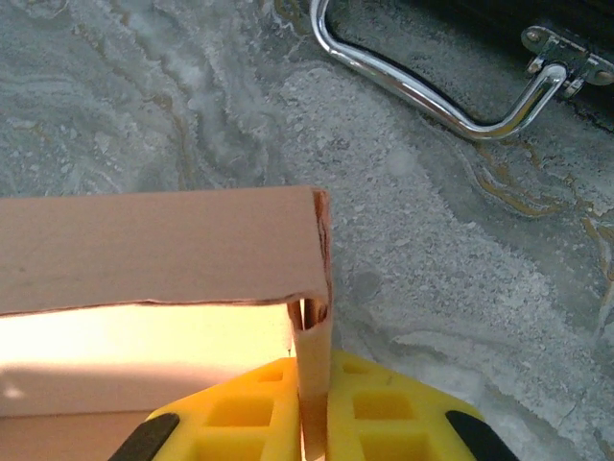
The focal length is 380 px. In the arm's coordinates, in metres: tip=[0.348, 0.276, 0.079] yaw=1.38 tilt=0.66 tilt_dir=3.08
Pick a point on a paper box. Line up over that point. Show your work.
Paper box: pixel (141, 300)
Where the gripper would land: (312, 372)
Error right in the picture ~ -0.024 m
Error up in the picture ~ 0.017 m
Picture right, in the arm's axes = (cos(yaw), sin(yaw)) = (cos(1.38), sin(1.38)) = (0.190, 0.982)
Picture up, in the arm's axes = (-sin(yaw), cos(yaw)) = (-0.982, 0.190)
Move = error right * picture right + error up * picture up = -0.024 * (0.190, 0.982) + 0.017 * (-0.982, 0.190) = (-0.021, -0.020) m
Goal = tip + move = (0.348, 0.276) + (-0.021, -0.020) = (0.327, 0.256) m
Length of the move = sqrt((-0.021)**2 + (-0.020)**2) = 0.029 m
Lined up before the move (within 0.02 m)? 0.029 >= 0.02, so no
